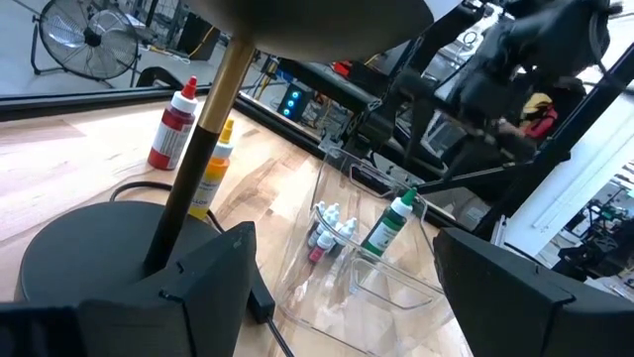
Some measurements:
[request] Please report how much more distance separates the camera from pixel column 305, row 151 than from pixel column 106, row 307. Reply in plain English.
[reply] With pixel column 106, row 307 set to zero depth, pixel column 305, row 151 sits at 729 millimetres.
[request] I'd like the distance from the camera to pixel column 225, row 335. Reply in plain English.
[reply] Pixel column 225, row 335 is at a depth of 80 millimetres.
[request] Could you tell me how far apart pixel column 187, row 309 and pixel column 82, row 178 really are? Reply in plain English.
[reply] Between pixel column 187, row 309 and pixel column 82, row 178, the distance is 353 millimetres.
[request] How far are pixel column 242, row 126 and pixel column 106, row 307 from each other? Reply in plain English.
[reply] The Euclidean distance from pixel column 242, row 126 to pixel column 106, row 307 measures 692 millimetres.
[request] depth from camera for pixel column 566, row 297
Reply in plain English.
[reply] The z-distance from the camera to pixel column 566, row 297 is 61 millimetres.
[request] I want to know how far pixel column 187, row 309 is from the camera. Reply in plain English.
[reply] Seen from the camera, pixel column 187, row 309 lies at a depth of 60 millimetres.
[request] How far does pixel column 242, row 126 lie from the point of view of this shot? Reply in plain English.
[reply] Along the camera's viewing axis, pixel column 242, row 126 is 702 millimetres out.
